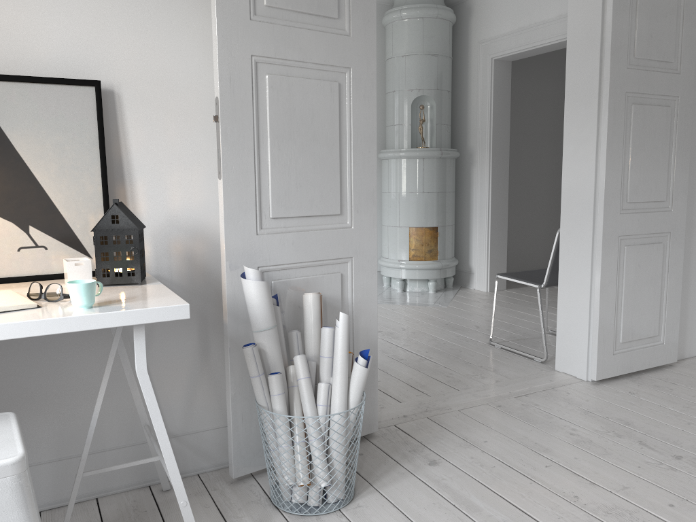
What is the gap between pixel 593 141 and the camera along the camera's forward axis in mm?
3044

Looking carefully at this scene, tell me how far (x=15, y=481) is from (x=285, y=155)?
4.31ft

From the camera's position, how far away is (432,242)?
18.3 ft

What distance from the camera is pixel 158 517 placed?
194cm

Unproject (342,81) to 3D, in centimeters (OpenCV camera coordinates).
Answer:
(-2, -67, 226)

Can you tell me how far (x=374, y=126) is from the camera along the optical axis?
7.75ft

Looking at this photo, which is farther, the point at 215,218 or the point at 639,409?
the point at 639,409

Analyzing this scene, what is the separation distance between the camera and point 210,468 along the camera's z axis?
225 centimetres

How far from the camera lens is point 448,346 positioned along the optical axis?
388cm

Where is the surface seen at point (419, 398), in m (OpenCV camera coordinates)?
(0.35, 0.69, 2.97)

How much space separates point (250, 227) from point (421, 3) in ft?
13.3

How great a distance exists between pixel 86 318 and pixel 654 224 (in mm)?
2902

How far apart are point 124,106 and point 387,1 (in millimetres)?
4359

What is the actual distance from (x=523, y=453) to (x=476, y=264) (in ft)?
11.7

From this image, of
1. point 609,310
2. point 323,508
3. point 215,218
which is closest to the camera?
point 323,508

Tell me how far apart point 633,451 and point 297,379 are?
1.38 metres

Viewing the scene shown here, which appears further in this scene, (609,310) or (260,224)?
(609,310)

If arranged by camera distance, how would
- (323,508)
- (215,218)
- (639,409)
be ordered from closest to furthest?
(323,508), (215,218), (639,409)

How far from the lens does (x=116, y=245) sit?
171 centimetres

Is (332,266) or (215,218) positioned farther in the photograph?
(332,266)

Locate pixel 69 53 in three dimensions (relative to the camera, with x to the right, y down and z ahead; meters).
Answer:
(-0.87, -0.64, 1.89)

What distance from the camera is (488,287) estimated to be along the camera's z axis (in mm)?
5716

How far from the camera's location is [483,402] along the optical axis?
290cm
